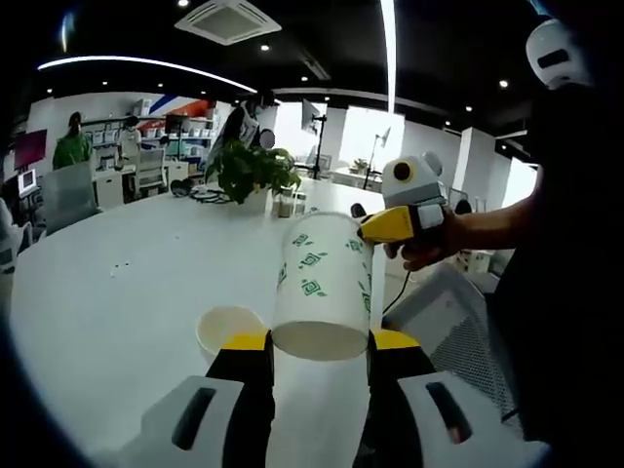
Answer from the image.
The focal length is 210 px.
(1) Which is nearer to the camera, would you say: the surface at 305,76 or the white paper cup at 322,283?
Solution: Looking at the surface at 305,76 and the white paper cup at 322,283, what sits nearer the lens is the white paper cup at 322,283.
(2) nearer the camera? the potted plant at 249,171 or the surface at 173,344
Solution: Of the two, the potted plant at 249,171 and the surface at 173,344, the one nearest the camera is the surface at 173,344.
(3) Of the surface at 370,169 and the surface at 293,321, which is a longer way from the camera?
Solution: When the surface at 370,169 and the surface at 293,321 are compared by camera distance, the farther is the surface at 370,169.
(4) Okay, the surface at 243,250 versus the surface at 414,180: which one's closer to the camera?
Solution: Checking the surface at 243,250 against the surface at 414,180, the one with less depth is the surface at 414,180.
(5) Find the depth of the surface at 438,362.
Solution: The camera's distance to the surface at 438,362 comes out to 0.246 m.
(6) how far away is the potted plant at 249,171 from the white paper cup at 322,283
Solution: The vector from the white paper cup at 322,283 to the potted plant at 249,171 has a length of 0.686 m.
